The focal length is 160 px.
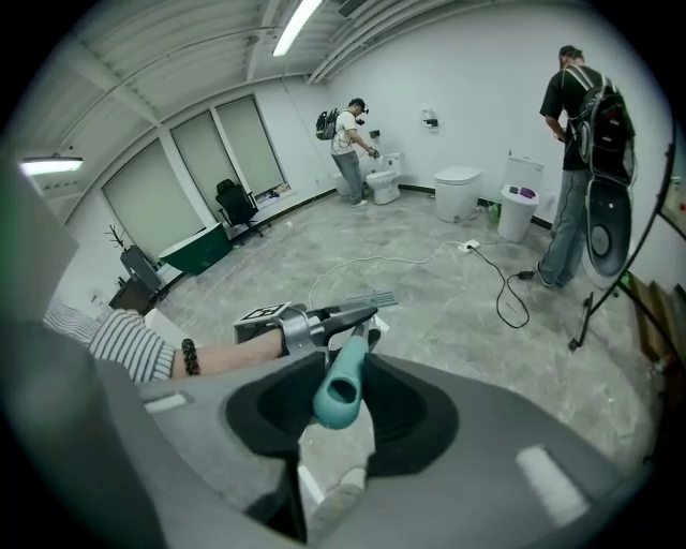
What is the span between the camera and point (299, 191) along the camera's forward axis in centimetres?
323.2

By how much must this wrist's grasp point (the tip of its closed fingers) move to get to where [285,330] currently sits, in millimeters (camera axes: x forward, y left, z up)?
(58, 57, -9)

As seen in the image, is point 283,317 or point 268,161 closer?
point 283,317

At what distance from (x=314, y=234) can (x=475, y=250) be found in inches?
70.71

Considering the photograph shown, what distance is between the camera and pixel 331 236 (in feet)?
6.230

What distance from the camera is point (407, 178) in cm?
248.1

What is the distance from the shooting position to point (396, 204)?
2.192 m

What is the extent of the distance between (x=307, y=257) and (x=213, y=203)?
2.612 metres

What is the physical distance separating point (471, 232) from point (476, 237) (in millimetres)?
100

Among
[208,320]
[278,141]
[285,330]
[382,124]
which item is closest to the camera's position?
[285,330]

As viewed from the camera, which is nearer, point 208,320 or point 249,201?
point 208,320

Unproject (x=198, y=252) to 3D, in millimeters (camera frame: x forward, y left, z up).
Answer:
(2126, 2404, 344)

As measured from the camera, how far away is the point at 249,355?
0.132 meters

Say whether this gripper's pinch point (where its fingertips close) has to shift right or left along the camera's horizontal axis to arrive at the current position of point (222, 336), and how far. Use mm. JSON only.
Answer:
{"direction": "left", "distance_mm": 1034}

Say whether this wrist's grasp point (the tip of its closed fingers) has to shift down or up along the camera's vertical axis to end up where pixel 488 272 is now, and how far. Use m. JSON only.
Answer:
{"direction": "up", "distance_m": 0.056}

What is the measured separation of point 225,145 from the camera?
2111 mm

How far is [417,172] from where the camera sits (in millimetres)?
2245

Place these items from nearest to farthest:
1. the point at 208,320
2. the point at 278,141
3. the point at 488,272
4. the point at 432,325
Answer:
the point at 432,325, the point at 488,272, the point at 208,320, the point at 278,141

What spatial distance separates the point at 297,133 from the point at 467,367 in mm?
4180

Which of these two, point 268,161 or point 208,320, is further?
point 268,161

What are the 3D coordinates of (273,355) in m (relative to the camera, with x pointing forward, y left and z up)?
(0.145, 0.071, -0.083)

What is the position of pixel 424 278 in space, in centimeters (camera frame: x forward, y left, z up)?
(108.9, -57.8, -3.5)

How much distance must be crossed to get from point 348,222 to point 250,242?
1.754 meters

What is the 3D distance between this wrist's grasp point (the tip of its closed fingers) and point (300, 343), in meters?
0.074

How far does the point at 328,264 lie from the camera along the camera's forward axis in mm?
1500

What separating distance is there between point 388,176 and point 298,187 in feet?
6.636

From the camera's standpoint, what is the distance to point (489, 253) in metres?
1.076
